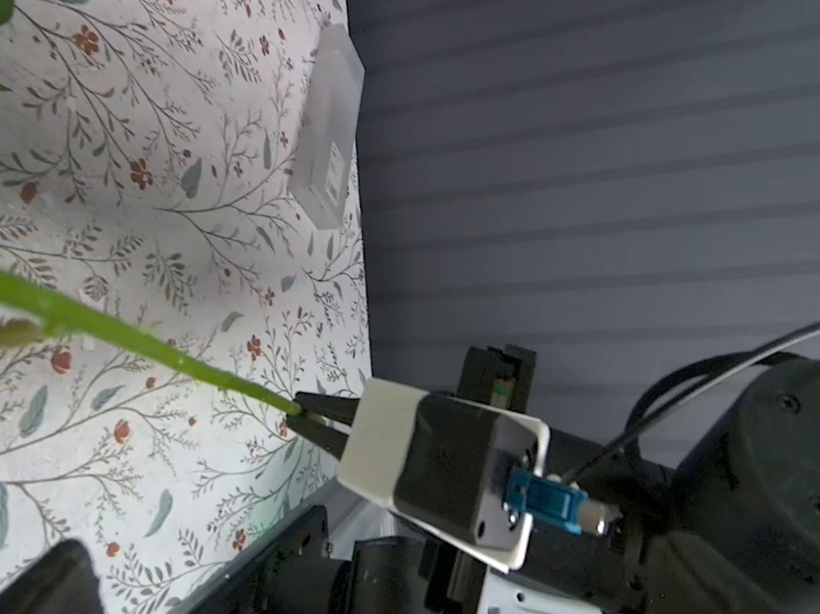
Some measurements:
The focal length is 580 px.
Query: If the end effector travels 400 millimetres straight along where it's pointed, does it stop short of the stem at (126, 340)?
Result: No
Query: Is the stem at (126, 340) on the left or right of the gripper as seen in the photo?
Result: Left
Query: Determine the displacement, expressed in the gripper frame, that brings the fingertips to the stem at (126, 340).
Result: Left by 137 millimetres / down by 106 millimetres / forward by 204 millimetres
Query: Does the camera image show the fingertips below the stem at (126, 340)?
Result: Yes
